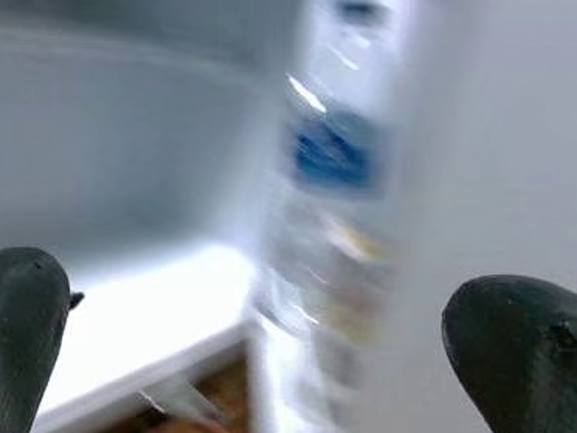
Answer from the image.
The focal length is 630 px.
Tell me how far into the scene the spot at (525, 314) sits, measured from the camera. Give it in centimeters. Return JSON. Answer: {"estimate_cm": 8.7}
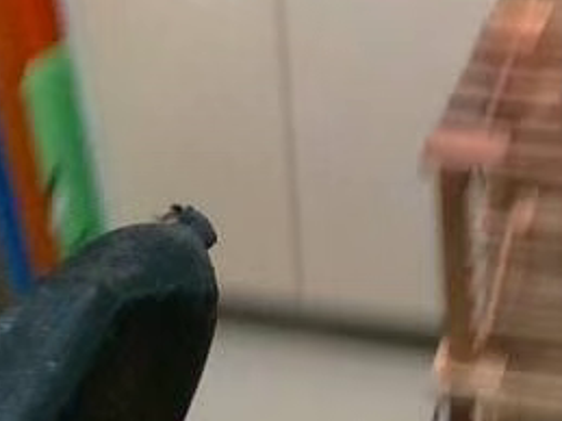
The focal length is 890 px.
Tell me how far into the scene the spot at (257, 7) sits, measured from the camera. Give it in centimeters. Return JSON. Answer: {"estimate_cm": 108.5}
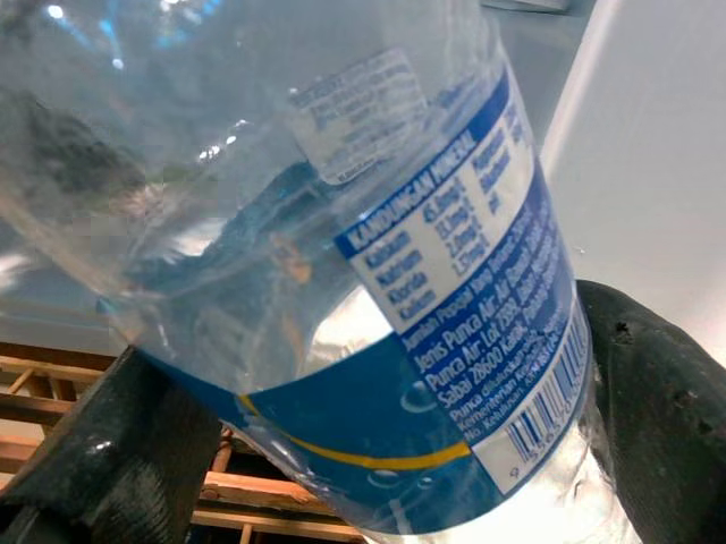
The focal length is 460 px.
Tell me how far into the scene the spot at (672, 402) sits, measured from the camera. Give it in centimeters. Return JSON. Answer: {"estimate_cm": 6.3}
